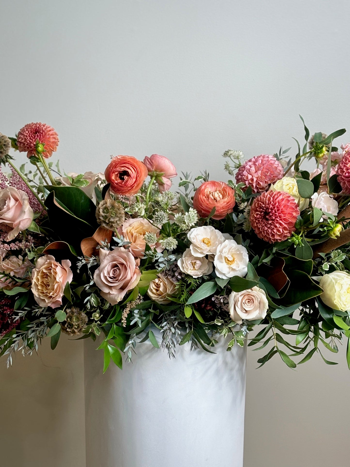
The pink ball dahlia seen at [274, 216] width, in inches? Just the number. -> 3.1
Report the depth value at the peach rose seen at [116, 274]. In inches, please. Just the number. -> 36.9
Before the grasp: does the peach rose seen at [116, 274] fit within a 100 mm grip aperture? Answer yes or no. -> Yes
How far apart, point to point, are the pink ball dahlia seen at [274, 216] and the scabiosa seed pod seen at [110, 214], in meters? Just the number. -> 0.249
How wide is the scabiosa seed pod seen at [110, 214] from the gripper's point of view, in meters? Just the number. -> 0.044
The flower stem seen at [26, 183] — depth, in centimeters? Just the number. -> 99.3
